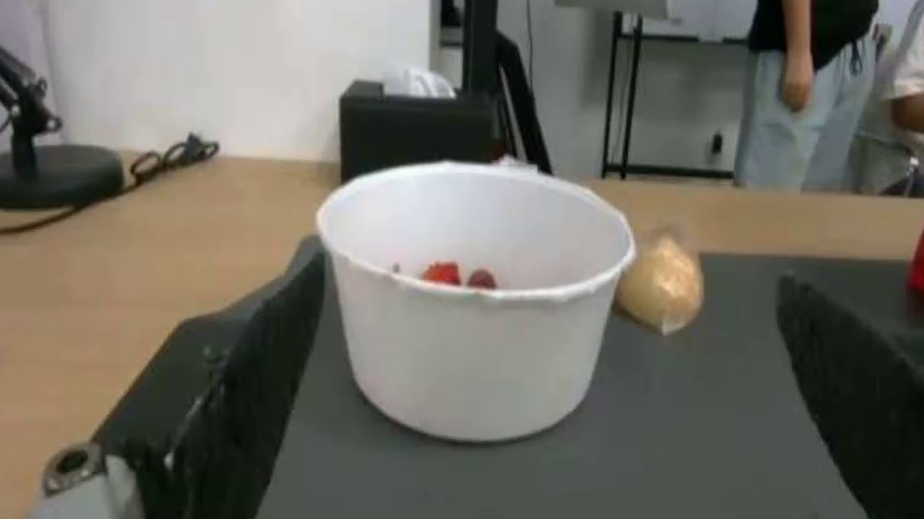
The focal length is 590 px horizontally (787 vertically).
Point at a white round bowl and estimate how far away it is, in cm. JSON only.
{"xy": [481, 365], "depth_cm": 36.6}
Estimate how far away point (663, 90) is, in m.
2.996
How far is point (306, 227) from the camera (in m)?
0.682
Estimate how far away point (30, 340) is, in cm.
46.6
